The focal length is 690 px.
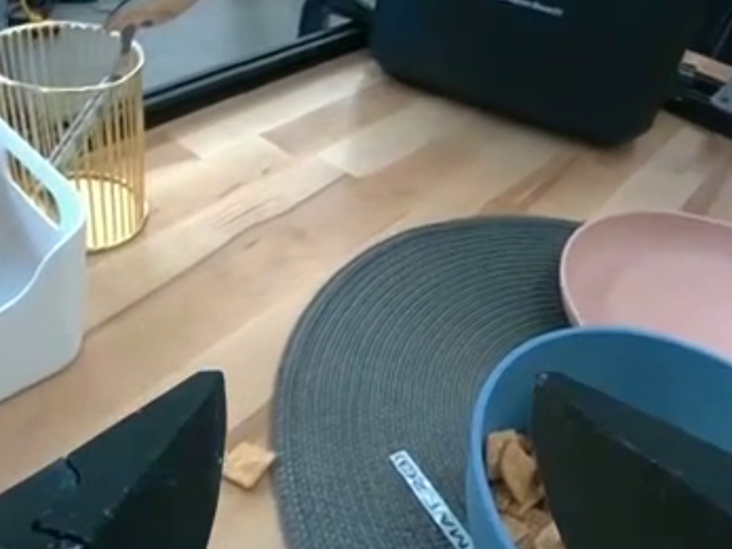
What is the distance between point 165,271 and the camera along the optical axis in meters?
0.38

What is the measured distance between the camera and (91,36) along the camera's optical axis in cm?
35.6

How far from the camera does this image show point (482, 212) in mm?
475

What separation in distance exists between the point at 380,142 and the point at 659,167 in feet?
0.75

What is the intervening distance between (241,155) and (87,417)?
0.773ft

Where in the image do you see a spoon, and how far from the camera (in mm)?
(133, 22), 296 mm

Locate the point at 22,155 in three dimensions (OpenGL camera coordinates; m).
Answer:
(-0.161, 0.056, -0.309)

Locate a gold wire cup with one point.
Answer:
[70,134]

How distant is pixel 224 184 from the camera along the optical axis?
44.8cm

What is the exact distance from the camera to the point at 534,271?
0.43 metres

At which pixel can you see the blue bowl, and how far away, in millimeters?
(692,387), 296 millimeters

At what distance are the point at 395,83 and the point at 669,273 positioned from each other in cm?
28.3

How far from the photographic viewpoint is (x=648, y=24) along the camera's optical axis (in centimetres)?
50.0

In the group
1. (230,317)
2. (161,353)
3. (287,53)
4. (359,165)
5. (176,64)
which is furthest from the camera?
(176,64)

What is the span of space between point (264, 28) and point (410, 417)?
8.506 ft

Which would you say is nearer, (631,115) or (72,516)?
(72,516)

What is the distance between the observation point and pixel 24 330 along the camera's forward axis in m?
0.28

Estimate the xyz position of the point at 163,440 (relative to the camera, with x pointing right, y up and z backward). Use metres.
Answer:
(-0.024, -0.019, -0.078)

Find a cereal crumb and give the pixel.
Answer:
(249,463)

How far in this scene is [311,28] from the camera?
0.65 meters

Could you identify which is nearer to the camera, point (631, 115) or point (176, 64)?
point (631, 115)
